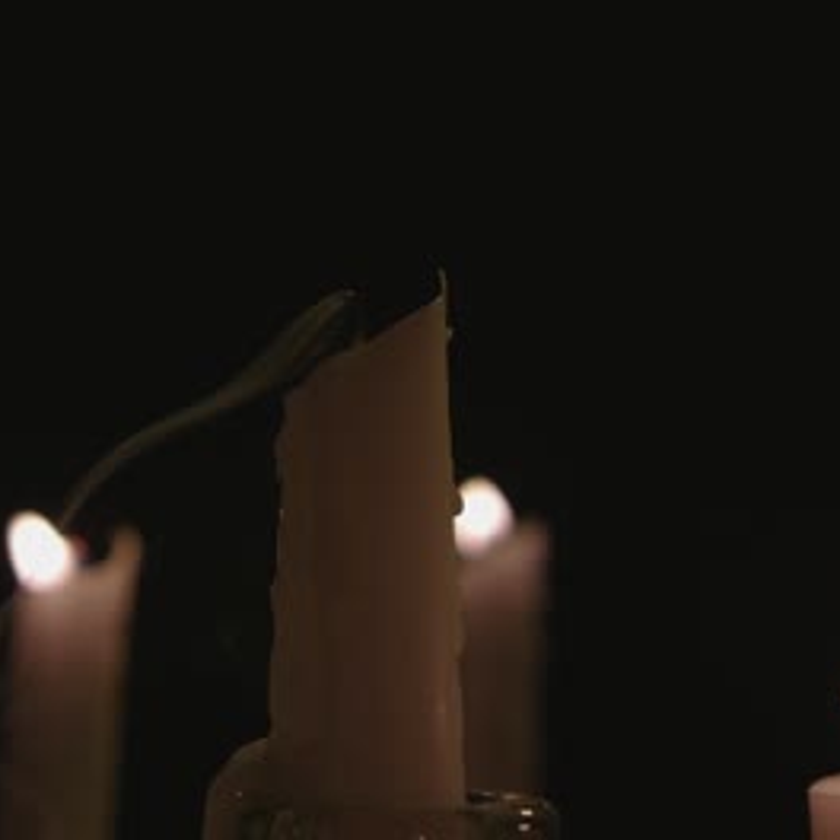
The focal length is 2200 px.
1. Would the white candle at x=370, y=577 make it through a 4 centimetres-wide passage? Return a boolean.
True
2. depth of the white candle at x=370, y=577
(in cm)
28.3 centimetres, roughly.
